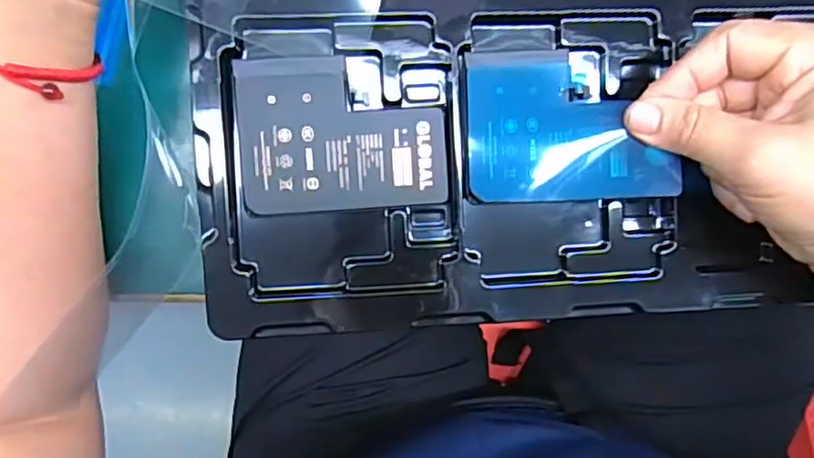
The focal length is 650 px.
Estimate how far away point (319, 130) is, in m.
0.282
